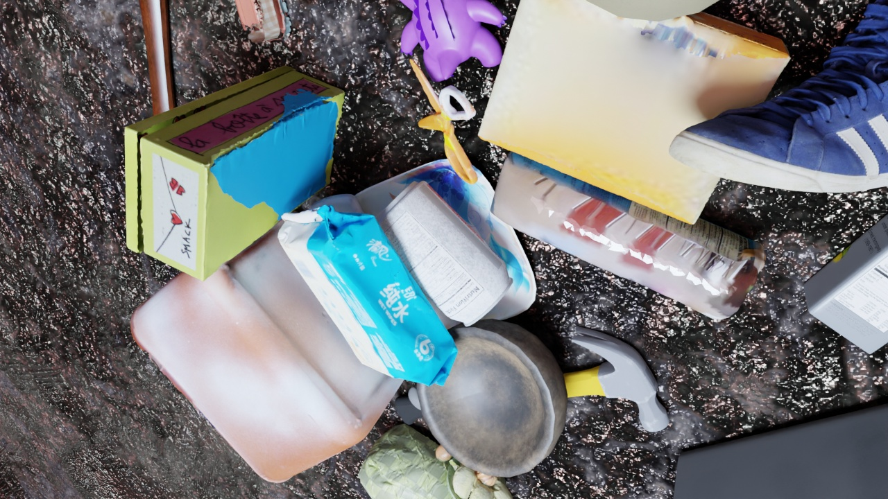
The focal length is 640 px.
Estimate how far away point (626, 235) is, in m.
0.52
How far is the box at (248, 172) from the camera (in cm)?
59.2
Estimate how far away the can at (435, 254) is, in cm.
62.1
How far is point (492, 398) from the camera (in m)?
0.63
